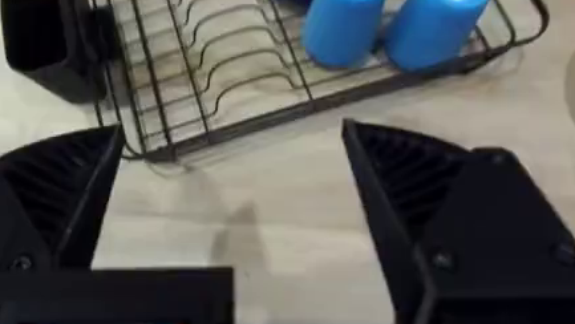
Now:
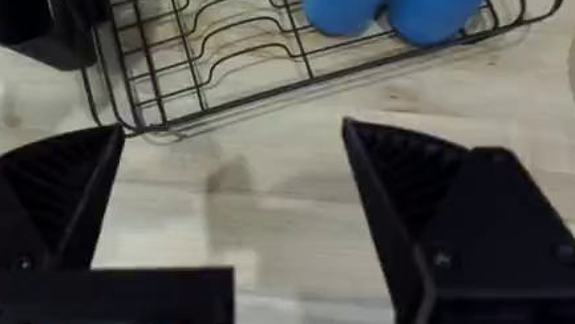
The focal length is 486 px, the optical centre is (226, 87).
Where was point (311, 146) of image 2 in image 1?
[317, 175]
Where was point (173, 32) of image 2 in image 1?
[180, 68]
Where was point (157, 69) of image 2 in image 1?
[165, 103]
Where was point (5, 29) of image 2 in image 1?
[22, 58]
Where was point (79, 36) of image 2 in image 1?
[91, 67]
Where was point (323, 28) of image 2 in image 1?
[323, 61]
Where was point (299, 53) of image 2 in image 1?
[301, 84]
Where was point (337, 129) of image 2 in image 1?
[342, 158]
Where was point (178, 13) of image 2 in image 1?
[185, 52]
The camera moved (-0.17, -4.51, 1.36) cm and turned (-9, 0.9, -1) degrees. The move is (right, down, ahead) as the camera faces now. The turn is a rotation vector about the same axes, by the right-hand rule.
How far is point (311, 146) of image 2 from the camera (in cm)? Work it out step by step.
Same point in image 1: (317, 175)
Lens distortion: small
With the camera's turn undone = (317, 175) rotated by (9, -0.9, 1) degrees = (307, 99)
Disparity in y = 99 − 146 = -47 px
Pixels from centre = 99 − 87 = 12 px
Depth = (focal length × move down − pixels from centre × move ahead) / disparity = (486 × (-4.51) − 12 × 1.36) / (-47) = (-2191.86 − 16.32) / (-47) = -2208.18 / (-47) = 47.0 cm
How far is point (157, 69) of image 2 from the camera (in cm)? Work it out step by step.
Same point in image 1: (165, 103)
Lens distortion: small
With the camera's turn undone = (165, 103) rotated by (9, -0.9, 1) degrees = (157, 25)
Disparity in y = 25 − 69 = -44 px
Pixels from centre = 25 − 87 = -62 px
Depth = (focal length × move down − pixels from centre × move ahead) / disparity = (486 × (-4.51) − (-62) × 1.36) / (-44) = (-2191.86 − (-84.32)) / (-44) = -2107.54 / (-44) = 47.9 cm
